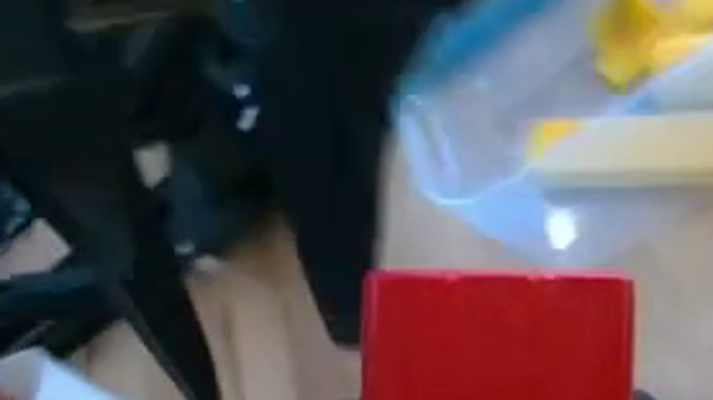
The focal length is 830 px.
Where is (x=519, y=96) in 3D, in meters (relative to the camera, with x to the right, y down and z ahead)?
(0.087, -0.054, 0.447)

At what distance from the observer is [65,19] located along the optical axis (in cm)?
14.7

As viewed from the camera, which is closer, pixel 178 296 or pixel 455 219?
pixel 178 296

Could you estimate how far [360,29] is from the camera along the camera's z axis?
165mm

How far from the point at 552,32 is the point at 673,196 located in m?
0.146

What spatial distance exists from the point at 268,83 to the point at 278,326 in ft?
0.979

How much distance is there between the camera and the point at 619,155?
0.322 meters

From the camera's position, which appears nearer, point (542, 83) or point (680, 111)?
point (680, 111)

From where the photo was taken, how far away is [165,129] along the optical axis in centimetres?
47.7

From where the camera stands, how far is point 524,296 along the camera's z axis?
87mm

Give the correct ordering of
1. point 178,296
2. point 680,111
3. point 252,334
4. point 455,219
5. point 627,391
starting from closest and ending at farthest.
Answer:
point 627,391
point 178,296
point 680,111
point 455,219
point 252,334

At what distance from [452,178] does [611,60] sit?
3.93 inches

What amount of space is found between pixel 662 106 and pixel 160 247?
0.695ft

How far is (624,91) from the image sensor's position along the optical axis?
0.396m

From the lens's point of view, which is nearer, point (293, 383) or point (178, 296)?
point (178, 296)

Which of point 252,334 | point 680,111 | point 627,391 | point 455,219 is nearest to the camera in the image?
point 627,391

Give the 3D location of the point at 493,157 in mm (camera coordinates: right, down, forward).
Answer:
(72, -21, 434)

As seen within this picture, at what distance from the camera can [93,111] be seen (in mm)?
143

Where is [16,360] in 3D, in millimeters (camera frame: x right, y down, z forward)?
(-186, 88, 456)

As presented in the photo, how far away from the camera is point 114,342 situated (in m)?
0.560

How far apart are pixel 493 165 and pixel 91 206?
30.8 centimetres

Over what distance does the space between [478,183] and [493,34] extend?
9.9cm

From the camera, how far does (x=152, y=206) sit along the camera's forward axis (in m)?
0.155
